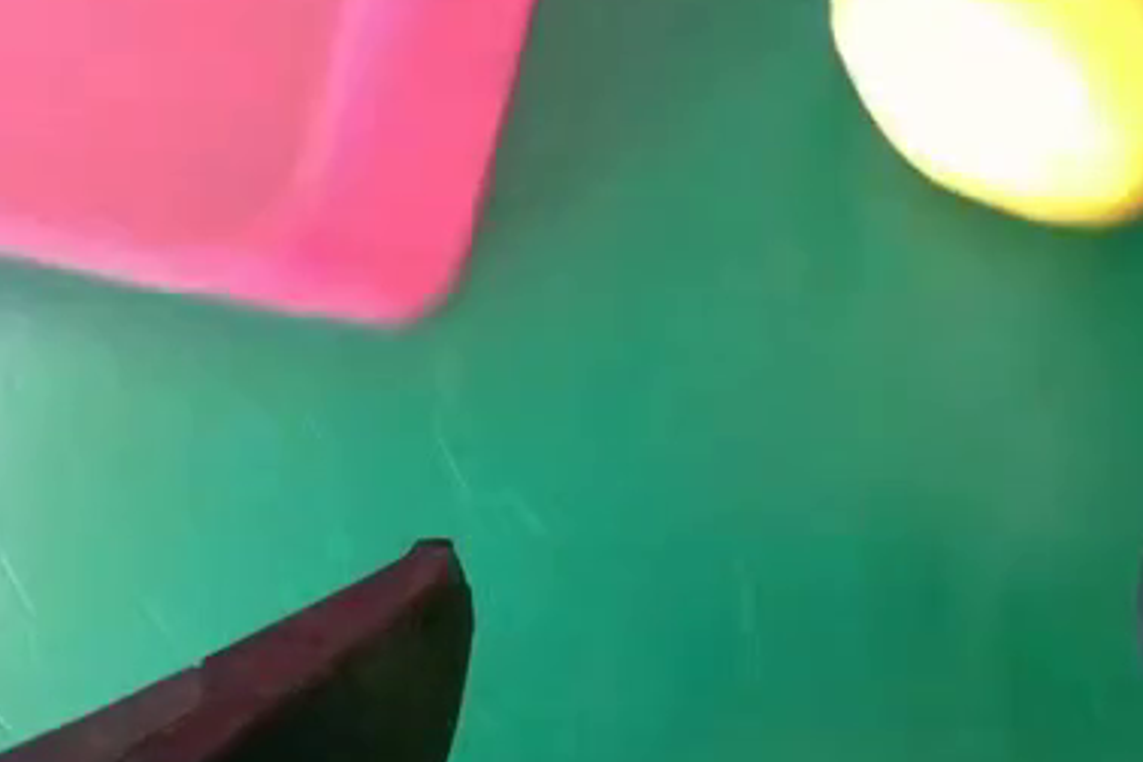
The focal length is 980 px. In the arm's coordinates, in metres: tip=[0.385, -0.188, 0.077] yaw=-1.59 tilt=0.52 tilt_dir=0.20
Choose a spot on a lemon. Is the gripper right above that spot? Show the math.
Lemon: pixel (1047, 46)
Spot straight below the gripper: (828, 577)
Error right in the picture ≈ 0.034 m
Error up in the picture ≈ 0.075 m
Picture right, in the arm's axes = (cos(yaw), sin(yaw)) = (cos(-1.59), sin(-1.59)) = (-0.019, -1.000)
Picture up, in the arm's axes = (-sin(yaw), cos(yaw)) = (1.000, -0.019)
Move = error right × picture right + error up × picture up = 0.034 × (-0.019, -1.000) + 0.075 × (1.000, -0.019) = (0.074, -0.035) m
New position = tip + move = (0.385, -0.188) + (0.074, -0.035) = (0.459, -0.223) m
Distance to move = √(0.074² + (-0.035)²) = 0.082 m
Lined up (within 0.02 m)? 0.082 ≥ 0.02, so no
